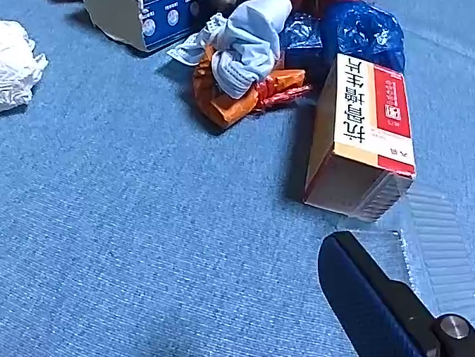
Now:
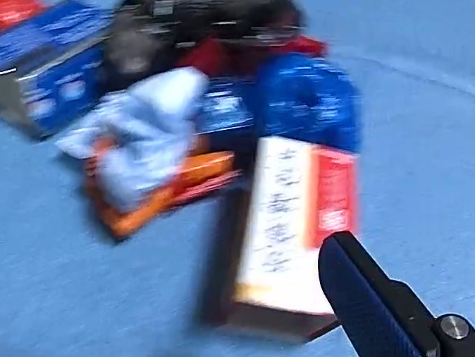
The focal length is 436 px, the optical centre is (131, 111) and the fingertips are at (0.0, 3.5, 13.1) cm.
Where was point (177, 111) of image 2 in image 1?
[273, 24]
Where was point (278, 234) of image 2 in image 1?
[354, 115]
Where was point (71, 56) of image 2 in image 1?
out of view
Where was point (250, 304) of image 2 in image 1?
[343, 157]
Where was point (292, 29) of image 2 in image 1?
out of view
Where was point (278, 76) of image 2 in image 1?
[345, 13]
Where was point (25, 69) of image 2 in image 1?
out of view
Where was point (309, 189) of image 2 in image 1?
[373, 91]
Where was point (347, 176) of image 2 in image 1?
[400, 86]
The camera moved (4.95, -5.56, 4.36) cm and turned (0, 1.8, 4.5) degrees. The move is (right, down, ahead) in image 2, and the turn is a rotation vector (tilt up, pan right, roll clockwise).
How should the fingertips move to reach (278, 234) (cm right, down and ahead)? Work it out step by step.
Same point in image 1: (354, 115)
Lens distortion: too large to triangulate
Depth by eye ≈ 16.2 cm
Right of the camera ≈ 5.9 cm
Down from the camera ≈ 4.9 cm
From the fingertips = (right, down, depth) − fingertips = (5.9, 4.9, 16.2) − (0.0, 3.5, 13.1) = (5.9, 1.4, 3.1) cm
Would the fingertips close on that exact spot? no
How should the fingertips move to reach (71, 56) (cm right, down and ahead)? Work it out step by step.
Same point in image 1: out of view, so can't triangulate
Depth by eye ≈ 25.3 cm
Right of the camera = (x − centre x) × depth ÷ focal length = (71 − 131) × 25.3 ÷ 436 = -3.5 cm
Down from the camera = (y − centre y) × depth ÷ focal length = (56 − 111) × 25.3 ÷ 436 = -3.2 cm
From the fingertips = (right, down, depth) − fingertips = (-3.5, -3.2, 25.3) − (0.0, 3.5, 13.1) = (-3.5, -6.7, 12.2) cm
Would the fingertips close on that exact spot? no
